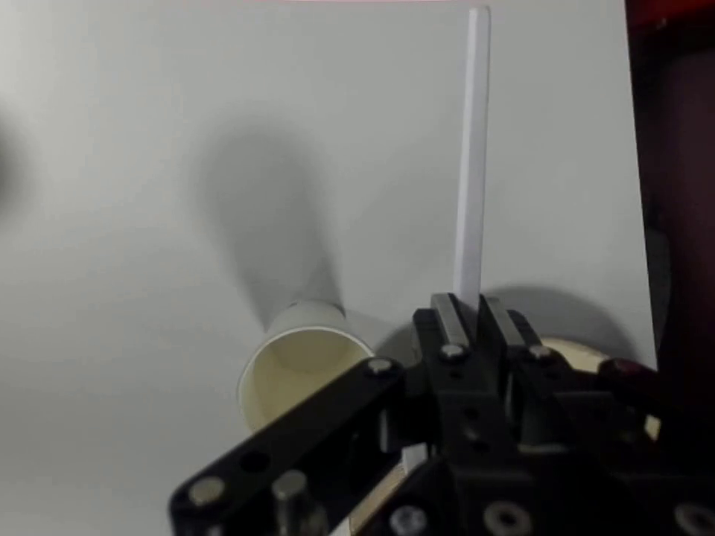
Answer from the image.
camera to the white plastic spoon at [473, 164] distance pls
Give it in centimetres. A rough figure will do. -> 17 centimetres
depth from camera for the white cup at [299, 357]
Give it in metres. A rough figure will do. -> 0.35 metres
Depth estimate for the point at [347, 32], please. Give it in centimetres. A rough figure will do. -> 31 centimetres
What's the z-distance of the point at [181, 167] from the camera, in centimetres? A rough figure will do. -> 32 centimetres
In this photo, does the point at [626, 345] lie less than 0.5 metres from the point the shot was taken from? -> yep
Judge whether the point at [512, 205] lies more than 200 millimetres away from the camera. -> yep
